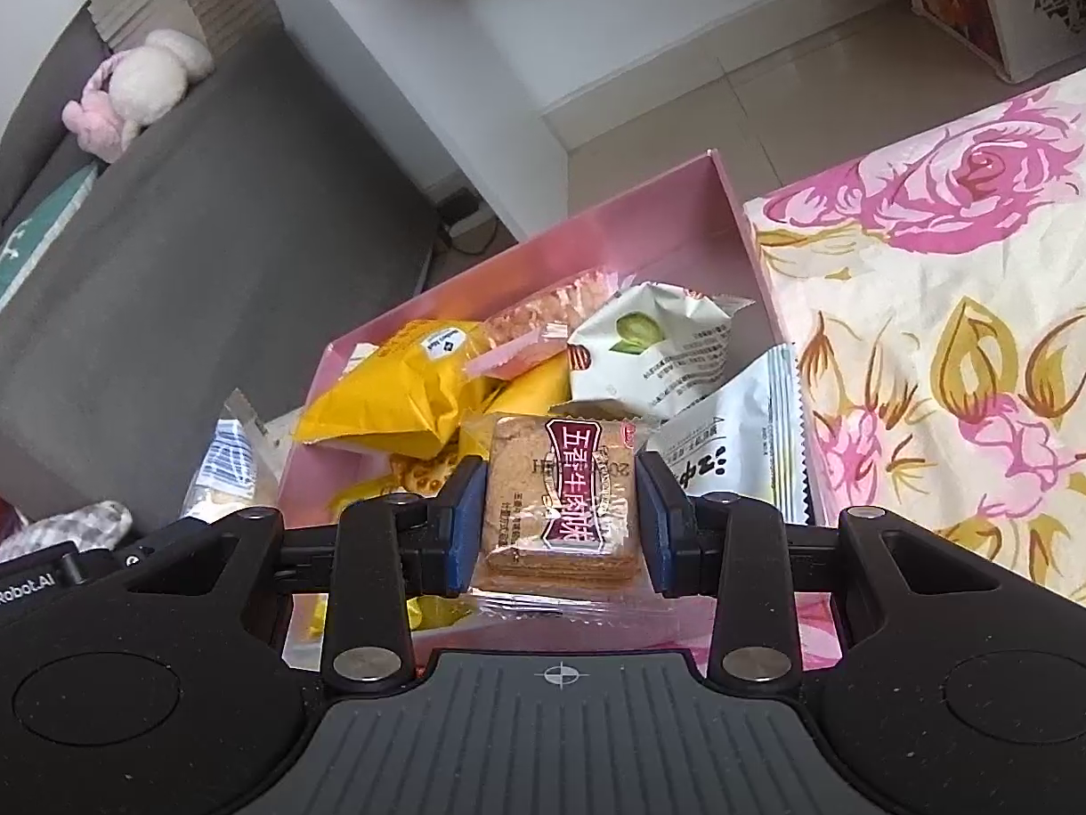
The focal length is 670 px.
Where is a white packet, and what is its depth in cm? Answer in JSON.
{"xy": [649, 354], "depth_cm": 23.2}
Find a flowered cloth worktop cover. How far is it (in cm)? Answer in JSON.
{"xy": [1025, 302], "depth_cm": 20.6}
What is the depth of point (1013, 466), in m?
0.174
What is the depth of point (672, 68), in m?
1.127
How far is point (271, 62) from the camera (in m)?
0.906
